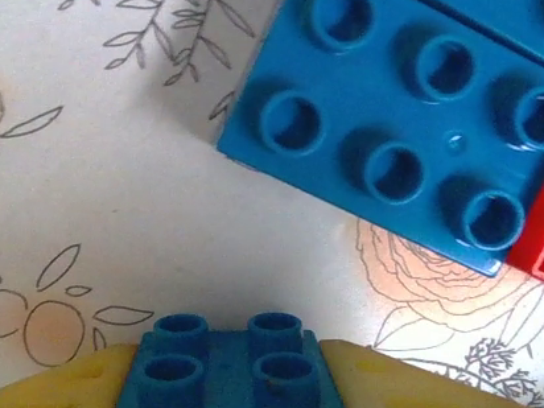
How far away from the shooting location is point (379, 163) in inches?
3.00

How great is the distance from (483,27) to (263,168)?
3.8 centimetres

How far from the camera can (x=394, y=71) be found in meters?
0.074

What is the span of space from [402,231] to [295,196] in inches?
0.90

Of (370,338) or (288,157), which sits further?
(370,338)

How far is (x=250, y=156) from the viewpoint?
0.073 m

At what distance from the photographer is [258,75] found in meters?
0.071

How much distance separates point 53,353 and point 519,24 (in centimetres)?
9.4

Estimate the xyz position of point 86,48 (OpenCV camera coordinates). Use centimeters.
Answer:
(-3.2, -2.7, 8.5)

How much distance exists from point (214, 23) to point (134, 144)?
26 millimetres

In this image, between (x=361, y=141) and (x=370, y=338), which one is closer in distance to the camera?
(x=361, y=141)

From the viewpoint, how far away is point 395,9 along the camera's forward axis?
2.87 inches

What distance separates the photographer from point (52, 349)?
0.092 metres

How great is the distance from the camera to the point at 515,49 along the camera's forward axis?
7.8 centimetres

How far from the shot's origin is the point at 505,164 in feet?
0.259

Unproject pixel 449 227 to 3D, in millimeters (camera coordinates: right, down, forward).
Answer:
(26, 3, 79)

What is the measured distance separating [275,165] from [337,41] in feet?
0.063

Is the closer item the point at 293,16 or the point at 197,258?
the point at 293,16

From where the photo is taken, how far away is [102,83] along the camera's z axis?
0.086 meters

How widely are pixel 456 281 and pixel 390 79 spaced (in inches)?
1.86

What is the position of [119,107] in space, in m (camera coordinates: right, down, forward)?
(-0.027, -0.017, 0.088)
